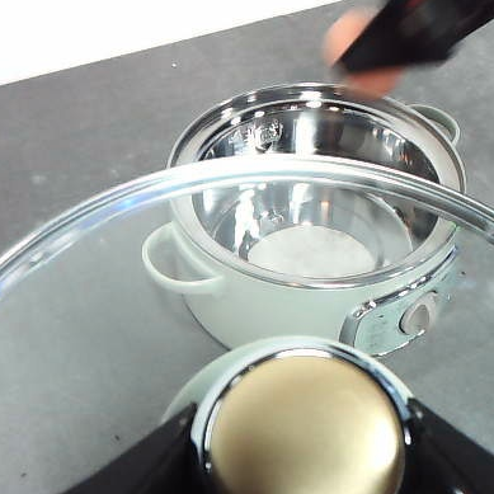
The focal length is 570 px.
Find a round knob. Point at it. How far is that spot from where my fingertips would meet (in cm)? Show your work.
Where the fingertips would meet: pixel (302, 419), depth ≈ 13.3 cm
Round knob: pixel (306, 447), depth ≈ 10.3 cm
Forward = object depth - fingertip depth = 10.3 - 13.3 = -3.0 cm
Right of the fingertips ≈ 0.1 cm
Down from the fingertips ≈ -0.1 cm
Total distance = sqrt(forward^2 + right^2 + down^2) = sqrt((-3.0)^2 + 0.1^2 + (-0.1)^2) = 3.0 cm
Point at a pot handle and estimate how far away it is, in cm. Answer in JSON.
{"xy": [205, 286], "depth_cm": 41.0}
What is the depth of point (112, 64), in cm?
77.7
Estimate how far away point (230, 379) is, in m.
0.112
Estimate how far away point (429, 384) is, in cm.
50.0
